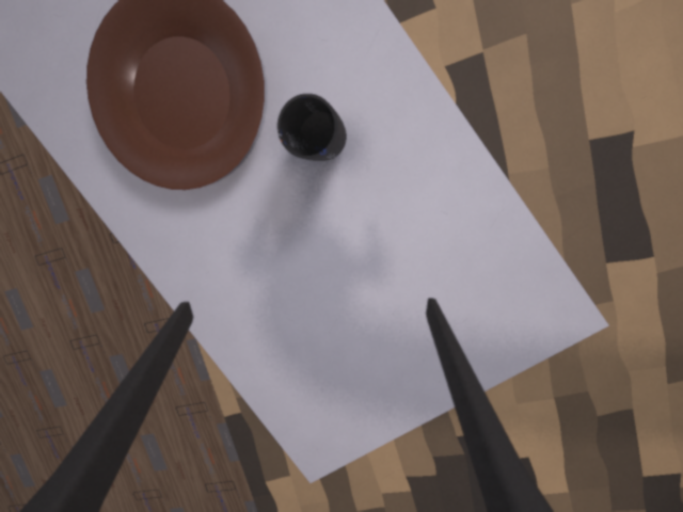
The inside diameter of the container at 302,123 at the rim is 3.6 cm.
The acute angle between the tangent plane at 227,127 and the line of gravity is 64°.
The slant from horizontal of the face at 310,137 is 0°.
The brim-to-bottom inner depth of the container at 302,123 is 4.3 cm.
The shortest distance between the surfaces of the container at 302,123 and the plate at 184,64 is 2.6 cm.
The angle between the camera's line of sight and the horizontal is 75°.
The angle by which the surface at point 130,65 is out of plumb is 62°.
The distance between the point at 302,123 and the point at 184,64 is 10.6 cm.
